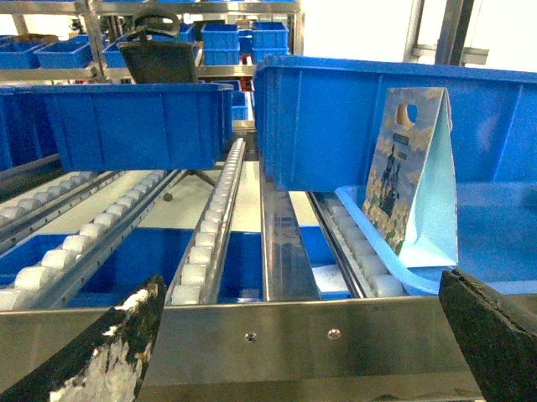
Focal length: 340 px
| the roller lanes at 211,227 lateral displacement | 9 centimetres to the left |
